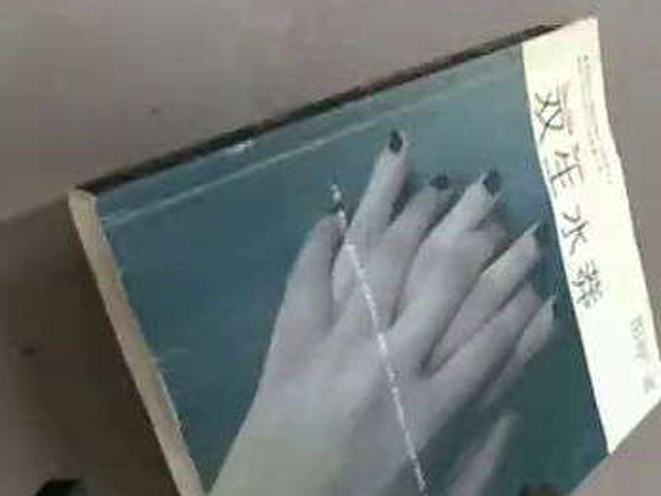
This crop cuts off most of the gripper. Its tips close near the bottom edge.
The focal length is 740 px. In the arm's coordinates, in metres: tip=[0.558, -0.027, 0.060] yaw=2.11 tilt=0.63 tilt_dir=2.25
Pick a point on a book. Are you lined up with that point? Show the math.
Book: at (373, 293)
Going straight down, the gripper lands at: (243, 459)
Error right in the picture ≈ 0.045 m
Error up in the picture ≈ 0.037 m
Picture right, in the arm's axes = (cos(yaw), sin(yaw)) = (cos(2.11), sin(2.11)) = (-0.513, 0.858)
Picture up, in the arm's axes = (-sin(yaw), cos(yaw)) = (-0.858, -0.513)
Move = error right × picture right + error up × picture up = 0.045 × (-0.513, 0.858) + 0.037 × (-0.858, -0.513) = (-0.055, 0.020) m
Target = tip + move = (0.558, -0.027) + (-0.055, 0.020) = (0.503, -0.007) m
Length of the move = √((-0.055)² + 0.020²) = 0.059 m
Lined up (within 0.02 m)? 0.059 ≥ 0.02, so no
